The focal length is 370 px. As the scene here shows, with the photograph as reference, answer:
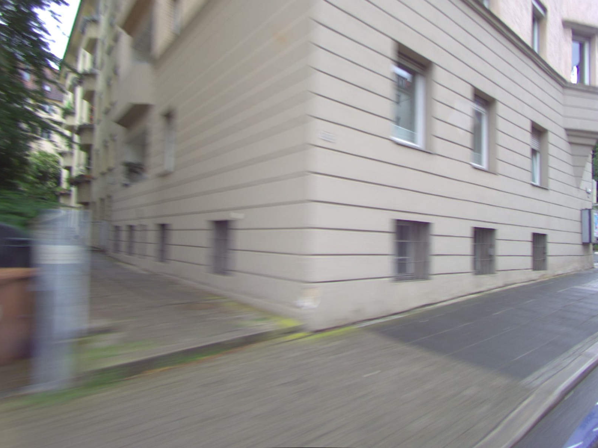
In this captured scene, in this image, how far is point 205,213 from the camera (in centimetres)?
719

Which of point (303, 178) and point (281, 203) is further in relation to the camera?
point (281, 203)

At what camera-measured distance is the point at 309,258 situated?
15.3 feet

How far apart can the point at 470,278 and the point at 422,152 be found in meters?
2.64

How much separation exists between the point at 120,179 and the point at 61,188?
67.5 feet

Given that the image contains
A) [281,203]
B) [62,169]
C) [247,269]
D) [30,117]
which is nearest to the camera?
[281,203]

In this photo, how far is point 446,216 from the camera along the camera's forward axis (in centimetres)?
654

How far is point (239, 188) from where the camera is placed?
6169 millimetres

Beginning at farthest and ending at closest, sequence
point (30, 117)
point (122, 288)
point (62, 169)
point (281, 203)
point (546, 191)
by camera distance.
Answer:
point (62, 169) > point (30, 117) > point (546, 191) > point (122, 288) > point (281, 203)

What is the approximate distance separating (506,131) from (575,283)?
12.1 ft

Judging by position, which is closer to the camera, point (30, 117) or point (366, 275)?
point (366, 275)

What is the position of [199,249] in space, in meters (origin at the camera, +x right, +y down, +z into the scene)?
(-1.95, 0.48, 7.34)

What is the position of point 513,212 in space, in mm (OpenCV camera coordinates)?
(4853, -247, 8231)

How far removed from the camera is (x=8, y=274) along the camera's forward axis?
371cm

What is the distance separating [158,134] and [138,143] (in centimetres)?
382

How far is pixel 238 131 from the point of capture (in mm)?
6294

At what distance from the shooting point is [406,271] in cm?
668

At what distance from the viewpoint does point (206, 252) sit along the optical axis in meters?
7.09

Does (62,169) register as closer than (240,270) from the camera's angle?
No

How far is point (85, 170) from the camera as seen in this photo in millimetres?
24029

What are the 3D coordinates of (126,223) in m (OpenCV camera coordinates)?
(-5.55, -0.03, 12.11)

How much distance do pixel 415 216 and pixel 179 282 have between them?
503 cm

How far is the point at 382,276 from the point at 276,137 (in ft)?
22.8
